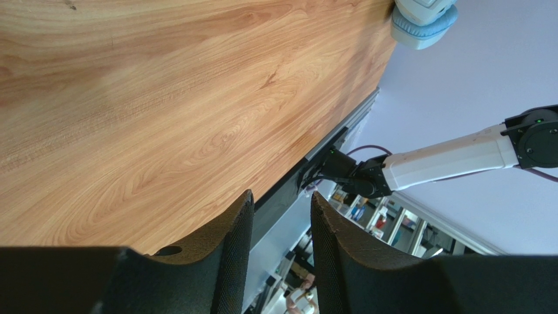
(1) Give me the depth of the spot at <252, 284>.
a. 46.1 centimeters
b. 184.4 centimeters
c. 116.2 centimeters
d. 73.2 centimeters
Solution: d. 73.2 centimeters
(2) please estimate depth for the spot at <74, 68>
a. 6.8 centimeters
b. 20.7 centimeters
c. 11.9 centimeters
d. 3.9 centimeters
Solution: c. 11.9 centimeters
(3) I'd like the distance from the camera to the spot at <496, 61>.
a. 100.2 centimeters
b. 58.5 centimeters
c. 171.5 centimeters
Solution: b. 58.5 centimeters
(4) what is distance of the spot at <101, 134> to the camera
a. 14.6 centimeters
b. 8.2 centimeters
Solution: a. 14.6 centimeters
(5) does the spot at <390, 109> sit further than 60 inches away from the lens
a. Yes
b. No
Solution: b. No
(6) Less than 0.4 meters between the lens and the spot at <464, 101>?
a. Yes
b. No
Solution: b. No
